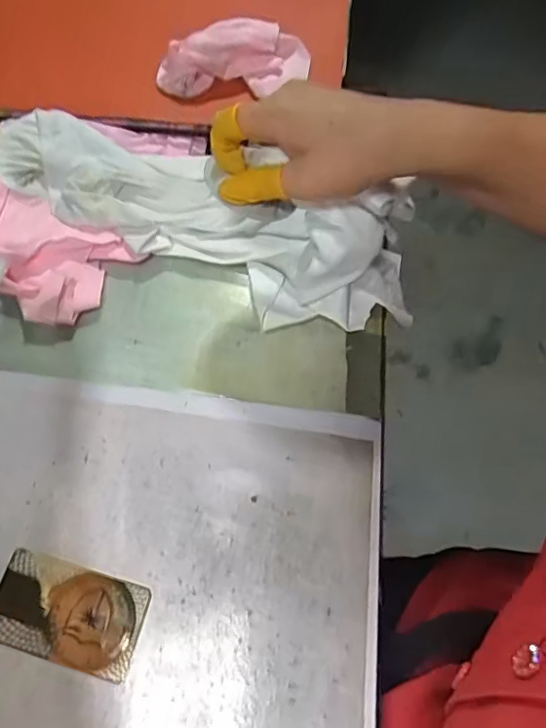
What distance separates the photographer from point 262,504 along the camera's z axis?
0.329 meters

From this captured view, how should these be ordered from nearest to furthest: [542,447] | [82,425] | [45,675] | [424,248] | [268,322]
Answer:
1. [45,675]
2. [82,425]
3. [268,322]
4. [424,248]
5. [542,447]

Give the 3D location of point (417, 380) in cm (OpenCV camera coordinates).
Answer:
(30.9, 3.5, 121.1)

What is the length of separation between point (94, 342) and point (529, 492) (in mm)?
1103

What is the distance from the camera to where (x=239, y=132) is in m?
0.312

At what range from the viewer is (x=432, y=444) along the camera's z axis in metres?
1.217

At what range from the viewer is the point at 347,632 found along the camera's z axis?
29.8 centimetres

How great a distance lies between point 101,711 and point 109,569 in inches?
2.75

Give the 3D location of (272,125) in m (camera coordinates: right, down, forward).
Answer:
(-0.001, -0.130, 0.298)

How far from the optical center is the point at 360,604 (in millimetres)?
305

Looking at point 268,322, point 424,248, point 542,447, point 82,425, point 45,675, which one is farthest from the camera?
point 542,447

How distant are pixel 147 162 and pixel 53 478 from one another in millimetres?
260

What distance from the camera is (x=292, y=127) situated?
0.966 ft

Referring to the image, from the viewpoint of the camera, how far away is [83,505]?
0.325m

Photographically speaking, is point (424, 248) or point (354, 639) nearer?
point (354, 639)

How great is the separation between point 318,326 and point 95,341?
16.2cm

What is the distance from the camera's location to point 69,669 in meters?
0.283

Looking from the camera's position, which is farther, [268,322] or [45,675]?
[268,322]

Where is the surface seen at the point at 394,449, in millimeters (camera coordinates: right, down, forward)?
(260, 186, 1213)

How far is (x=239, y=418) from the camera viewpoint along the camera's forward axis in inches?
13.99

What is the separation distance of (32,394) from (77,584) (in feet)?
0.431

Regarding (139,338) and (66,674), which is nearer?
(66,674)

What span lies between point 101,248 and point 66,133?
100 millimetres
